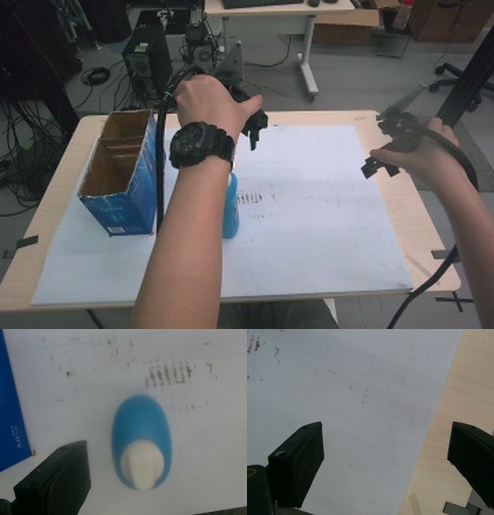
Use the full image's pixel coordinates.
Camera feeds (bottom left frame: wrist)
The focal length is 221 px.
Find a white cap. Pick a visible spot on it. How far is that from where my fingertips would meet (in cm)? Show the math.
Where the fingertips would meet: at (170, 452), depth ≈ 11.4 cm
White cap: at (142, 465), depth ≈ 15.6 cm
Ahead = object depth - fingertip depth = 15.6 - 11.4 = 4.2 cm
Right of the fingertips ≈ -1.7 cm
Down from the fingertips ≈ 1.2 cm
Straight-line distance = √(ahead² + right² + down²) = √(4.2² + (-1.7)² + 1.2²) = 4.7 cm
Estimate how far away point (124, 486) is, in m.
0.364
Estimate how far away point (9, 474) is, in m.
0.350
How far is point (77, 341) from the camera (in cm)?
31.8
